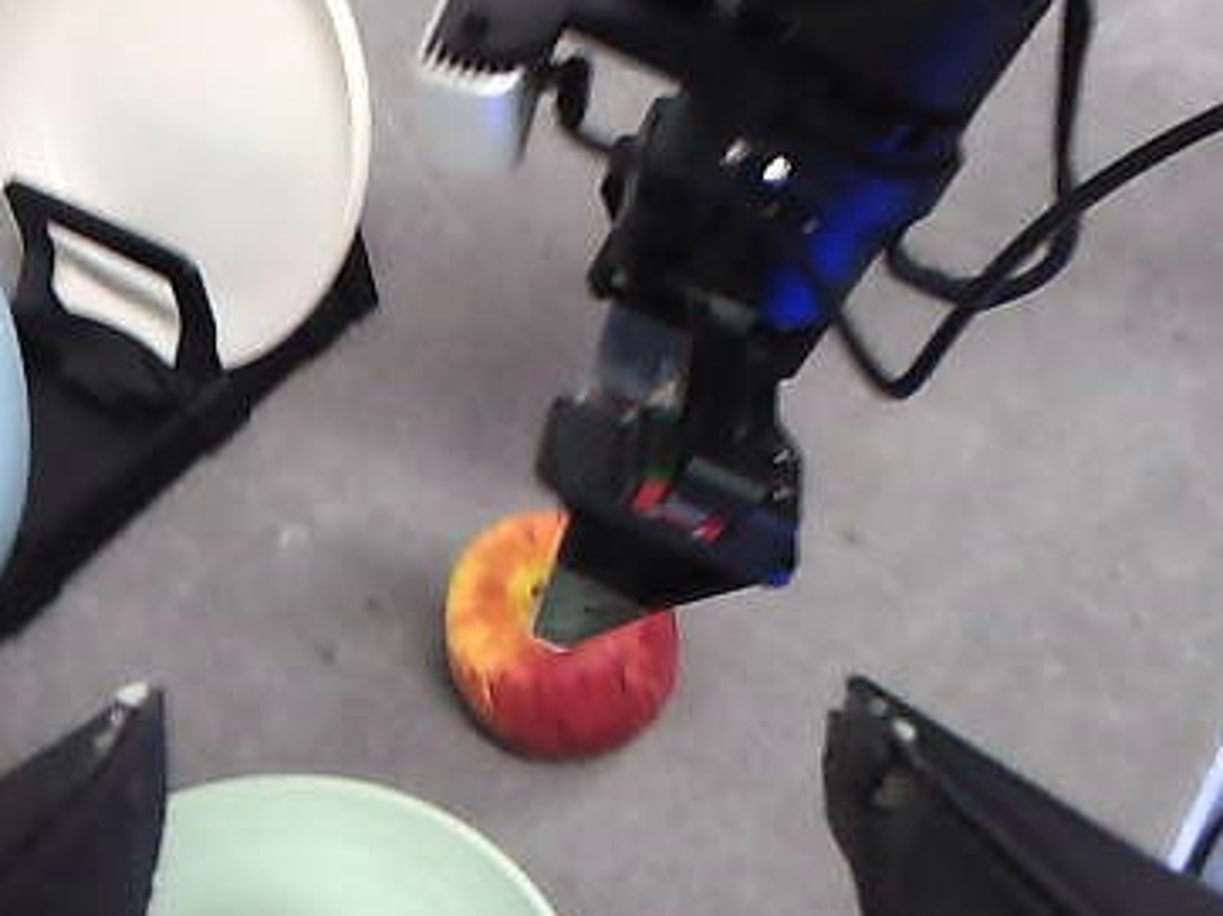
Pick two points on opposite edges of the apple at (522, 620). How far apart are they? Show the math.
Physical span ≈ 7.3 cm
Opposite edges: (457, 561), (640, 727)
Span in the image = √((640 − 457)² + (727 − 561)²) = 247 px
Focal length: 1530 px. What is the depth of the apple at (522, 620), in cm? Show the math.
Depth = focal length × physical span ÷ span in the image = 1530 × 7.3 ÷ 247 = 45.2 cm
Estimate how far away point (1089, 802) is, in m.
0.450
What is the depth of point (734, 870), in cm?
45.0
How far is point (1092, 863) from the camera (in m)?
0.097
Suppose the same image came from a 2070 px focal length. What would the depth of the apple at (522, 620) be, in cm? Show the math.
Depth = focal length × physical span ÷ span in the image = 2070 × 7.3 ÷ 247 = 61.2 cm
